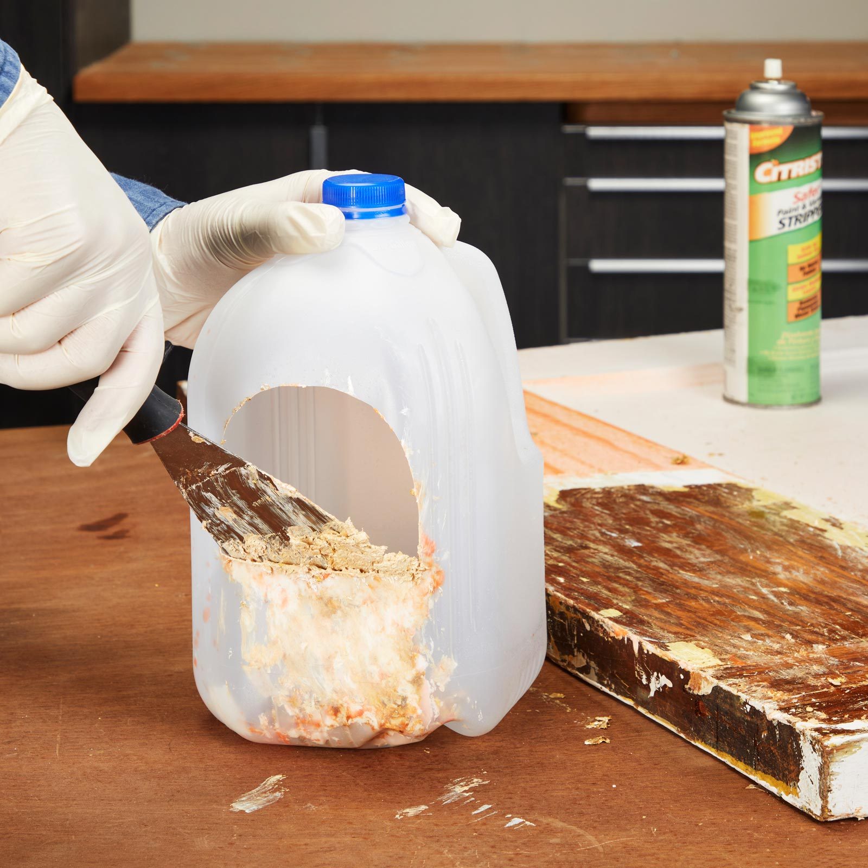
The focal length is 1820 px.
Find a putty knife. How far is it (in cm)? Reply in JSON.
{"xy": [215, 477], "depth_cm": 80.2}
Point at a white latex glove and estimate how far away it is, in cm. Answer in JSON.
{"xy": [255, 240], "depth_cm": 85.9}
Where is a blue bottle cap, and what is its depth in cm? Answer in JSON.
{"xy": [365, 195], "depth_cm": 80.3}
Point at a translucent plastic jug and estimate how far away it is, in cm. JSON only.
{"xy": [393, 487], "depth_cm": 86.0}
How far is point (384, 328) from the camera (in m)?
0.782
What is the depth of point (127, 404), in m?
0.790
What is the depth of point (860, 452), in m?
1.127
